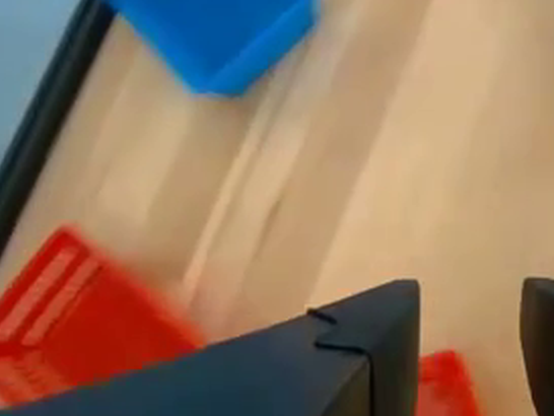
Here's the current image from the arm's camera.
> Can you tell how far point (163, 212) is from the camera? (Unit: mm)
~492mm
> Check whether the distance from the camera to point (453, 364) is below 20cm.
no
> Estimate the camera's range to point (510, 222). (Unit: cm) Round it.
~42cm
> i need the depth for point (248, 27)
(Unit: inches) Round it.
~20in
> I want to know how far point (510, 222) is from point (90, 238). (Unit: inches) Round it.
~12in
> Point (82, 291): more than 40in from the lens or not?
no
